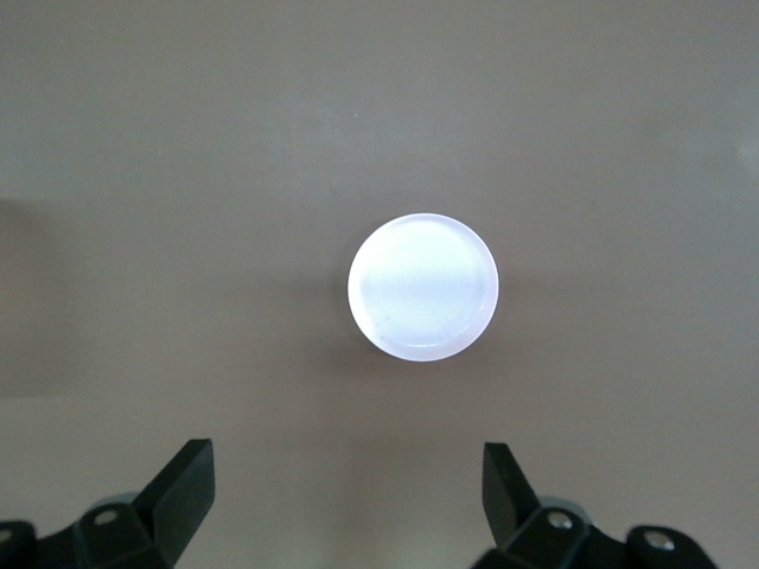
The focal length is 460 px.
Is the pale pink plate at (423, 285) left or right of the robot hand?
right
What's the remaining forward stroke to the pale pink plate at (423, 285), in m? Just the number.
0.419
